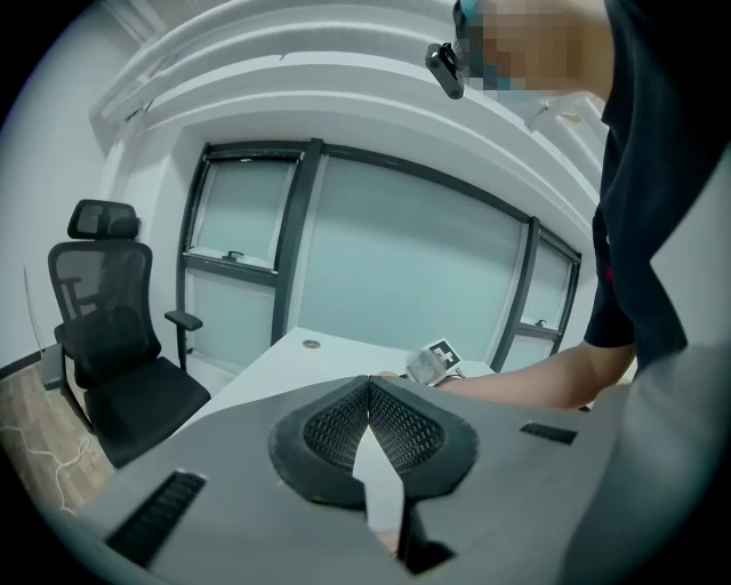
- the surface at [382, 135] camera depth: 748 mm
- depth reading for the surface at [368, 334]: 1160 mm
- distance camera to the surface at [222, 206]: 966 mm
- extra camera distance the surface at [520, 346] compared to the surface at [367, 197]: 191 mm
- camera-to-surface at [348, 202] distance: 1024 mm
